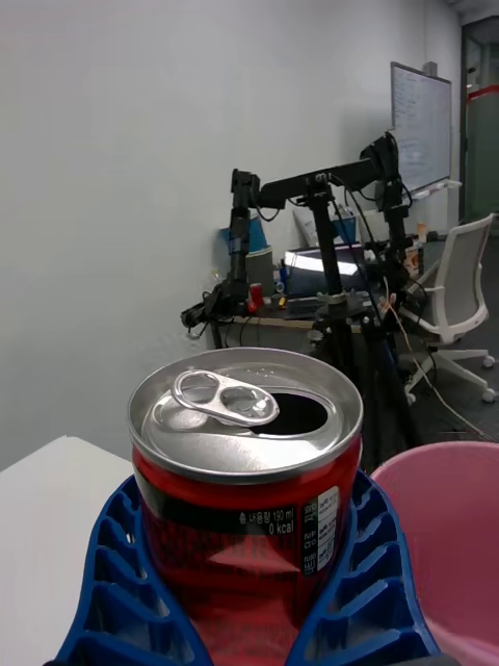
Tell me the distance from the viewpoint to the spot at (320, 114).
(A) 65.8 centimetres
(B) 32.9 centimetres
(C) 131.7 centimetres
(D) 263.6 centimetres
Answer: (D) 263.6 centimetres
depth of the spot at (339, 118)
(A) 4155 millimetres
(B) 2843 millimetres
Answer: (B) 2843 millimetres
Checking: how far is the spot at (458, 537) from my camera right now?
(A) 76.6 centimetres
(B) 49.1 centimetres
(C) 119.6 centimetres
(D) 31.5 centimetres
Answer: (D) 31.5 centimetres
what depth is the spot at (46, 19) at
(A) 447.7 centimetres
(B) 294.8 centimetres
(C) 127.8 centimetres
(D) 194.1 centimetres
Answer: (C) 127.8 centimetres
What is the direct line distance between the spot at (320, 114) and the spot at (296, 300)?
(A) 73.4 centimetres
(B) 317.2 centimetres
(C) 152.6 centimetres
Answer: (C) 152.6 centimetres
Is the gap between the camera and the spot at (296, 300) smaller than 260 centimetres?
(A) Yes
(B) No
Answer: (A) Yes
